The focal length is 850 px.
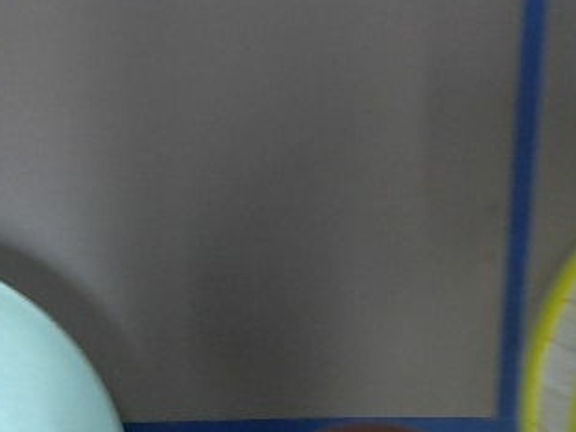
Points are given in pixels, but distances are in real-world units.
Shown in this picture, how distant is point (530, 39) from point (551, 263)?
92 millimetres

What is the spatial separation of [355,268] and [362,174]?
3.9 centimetres

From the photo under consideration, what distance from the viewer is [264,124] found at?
345mm

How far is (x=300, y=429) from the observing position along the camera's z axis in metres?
0.352

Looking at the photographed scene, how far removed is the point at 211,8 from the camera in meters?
0.341

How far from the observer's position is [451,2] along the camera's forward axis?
1.144ft

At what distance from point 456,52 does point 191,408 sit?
0.181 metres

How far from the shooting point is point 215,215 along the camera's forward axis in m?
0.345

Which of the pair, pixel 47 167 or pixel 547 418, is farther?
pixel 47 167

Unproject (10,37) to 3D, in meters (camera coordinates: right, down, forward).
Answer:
(-0.106, -0.068, 0.335)

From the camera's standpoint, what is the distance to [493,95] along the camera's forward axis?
352 mm

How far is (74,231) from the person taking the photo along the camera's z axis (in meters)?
0.341

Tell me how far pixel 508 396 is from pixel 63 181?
0.204 m

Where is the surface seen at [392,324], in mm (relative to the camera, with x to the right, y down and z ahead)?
(43, 45, 353)

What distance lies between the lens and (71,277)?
341 mm

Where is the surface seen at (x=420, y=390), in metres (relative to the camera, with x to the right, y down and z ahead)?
(0.056, 0.074, 0.355)

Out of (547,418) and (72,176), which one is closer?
(547,418)

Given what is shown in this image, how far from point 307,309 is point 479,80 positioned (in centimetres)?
11.7

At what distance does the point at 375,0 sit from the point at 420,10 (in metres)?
0.018

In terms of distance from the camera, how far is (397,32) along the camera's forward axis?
0.347 meters

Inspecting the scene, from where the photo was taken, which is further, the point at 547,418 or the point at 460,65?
the point at 460,65
